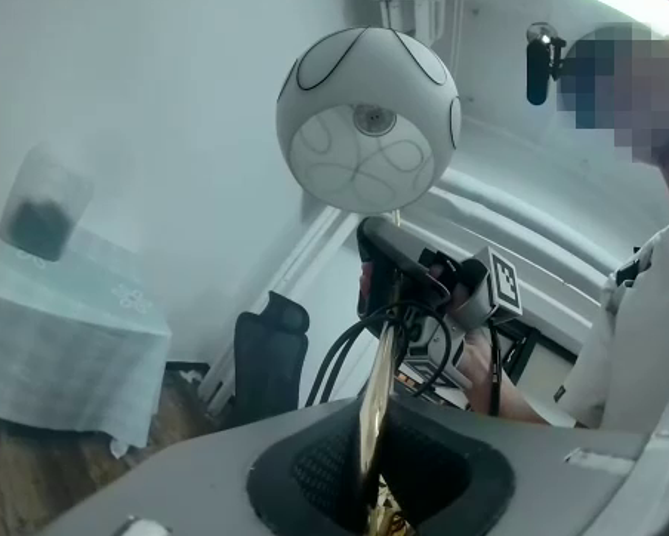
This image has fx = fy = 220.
**By how much does the camera's distance to the spot at (259, 285) exceed its distance to the spot at (204, 279)? I need it in meters.**
0.50 meters

**Could you estimate how far the spot at (181, 336) is from the camera? I need it in meters.**
1.51 meters

**Please compare the spot at (449, 290) and the spot at (543, 339) and say which is nearer to the camera.**
The spot at (449, 290)

**Does the gap between the lens and the spot at (296, 191) exceed 4.1 meters?**
No

**How much distance separates the camera from the spot at (290, 188)? I need it in meters.**
1.73 meters

**How far is it from the spot at (543, 339) over to the spot at (181, 336)? I need it in meters.**
2.91 meters

**The spot at (204, 279) from the spot at (259, 285), distance? I need it in meters.**
0.56 meters

